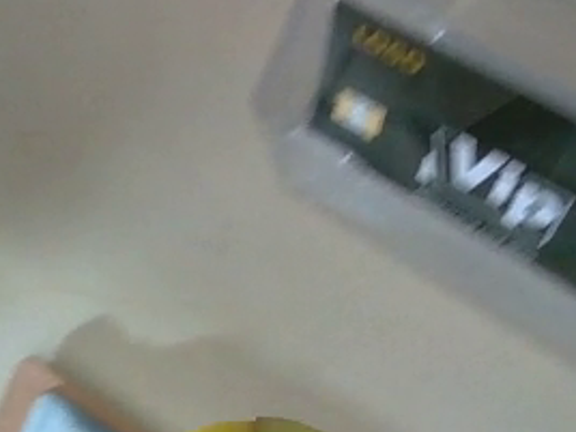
(1) I'm wondering how far the surface at column 329, row 289 is from the surface at column 531, row 357.
Options: 108 millimeters | 24 millimeters | 51 millimeters
Solution: 51 millimeters
(2) Let me know the depth of the surface at column 265, row 97.
Options: 720 millimeters | 327 millimeters | 485 millimeters | 220 millimeters
Solution: 220 millimeters
(3) The surface at column 499, row 284 — depth?
Options: 203 millimeters | 307 millimeters | 134 millimeters
Solution: 203 millimeters
(4) Determine the distance from the surface at column 544, row 84 to the surface at column 265, row 97.
Options: 32 millimeters | 69 millimeters
Solution: 69 millimeters
(5) How far into the scene is the surface at column 531, row 357, counting from the camera?
Options: 488 millimeters | 313 millimeters | 201 millimeters | 129 millimeters
Solution: 201 millimeters
